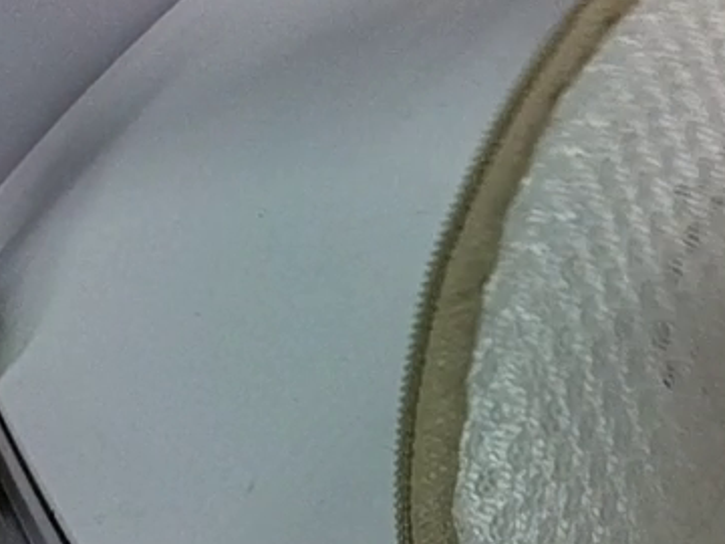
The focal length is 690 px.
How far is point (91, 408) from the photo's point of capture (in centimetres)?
31.7

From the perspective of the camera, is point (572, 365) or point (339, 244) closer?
point (572, 365)

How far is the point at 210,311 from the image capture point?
0.315 meters

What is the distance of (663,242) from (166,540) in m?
0.241

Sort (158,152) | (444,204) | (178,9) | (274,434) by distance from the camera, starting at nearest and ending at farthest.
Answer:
(274,434)
(444,204)
(158,152)
(178,9)

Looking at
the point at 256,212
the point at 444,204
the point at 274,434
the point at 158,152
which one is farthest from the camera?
the point at 158,152

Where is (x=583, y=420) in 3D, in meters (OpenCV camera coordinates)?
(0.026, 0.017, 0.076)

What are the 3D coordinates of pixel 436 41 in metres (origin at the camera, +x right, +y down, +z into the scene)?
(0.037, -0.124, 0.356)

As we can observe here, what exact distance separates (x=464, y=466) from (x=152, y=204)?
1.104ft

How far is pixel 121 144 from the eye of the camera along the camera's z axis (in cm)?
44.1

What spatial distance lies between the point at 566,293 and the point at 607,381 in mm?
12

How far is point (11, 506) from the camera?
297 mm

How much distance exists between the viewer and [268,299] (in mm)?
302

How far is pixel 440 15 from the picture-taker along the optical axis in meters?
0.369

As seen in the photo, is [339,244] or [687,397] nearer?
[687,397]

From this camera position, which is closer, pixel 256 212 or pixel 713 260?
pixel 713 260

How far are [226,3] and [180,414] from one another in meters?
0.332

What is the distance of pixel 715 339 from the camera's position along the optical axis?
0.238 ft

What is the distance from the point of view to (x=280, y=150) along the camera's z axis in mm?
357

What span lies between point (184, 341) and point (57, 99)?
32.1 cm

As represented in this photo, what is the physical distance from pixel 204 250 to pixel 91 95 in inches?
9.91

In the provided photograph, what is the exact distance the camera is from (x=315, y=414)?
260 millimetres

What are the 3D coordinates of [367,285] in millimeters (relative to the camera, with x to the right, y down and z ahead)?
(2, 5, 283)
